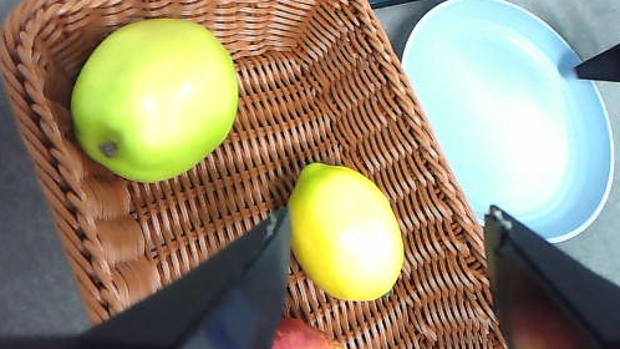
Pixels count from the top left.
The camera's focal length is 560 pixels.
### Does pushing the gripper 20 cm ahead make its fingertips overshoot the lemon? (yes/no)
yes

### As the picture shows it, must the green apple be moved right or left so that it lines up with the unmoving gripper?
right

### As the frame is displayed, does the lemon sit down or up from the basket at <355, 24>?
down

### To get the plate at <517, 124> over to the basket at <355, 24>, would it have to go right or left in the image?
left

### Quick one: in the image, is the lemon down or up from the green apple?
down

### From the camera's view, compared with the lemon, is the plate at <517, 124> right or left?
right

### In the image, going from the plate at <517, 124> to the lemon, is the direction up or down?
down

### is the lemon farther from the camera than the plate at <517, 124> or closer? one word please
closer

